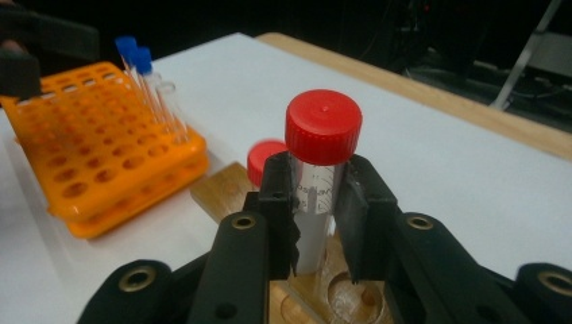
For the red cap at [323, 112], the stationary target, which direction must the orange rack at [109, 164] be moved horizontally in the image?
right
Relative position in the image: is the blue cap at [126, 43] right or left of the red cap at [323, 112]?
left
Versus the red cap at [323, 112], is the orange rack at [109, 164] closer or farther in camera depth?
farther
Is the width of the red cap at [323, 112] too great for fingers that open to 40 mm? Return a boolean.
false
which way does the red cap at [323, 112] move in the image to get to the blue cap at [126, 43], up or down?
up
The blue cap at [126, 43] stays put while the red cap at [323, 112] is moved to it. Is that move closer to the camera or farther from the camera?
farther
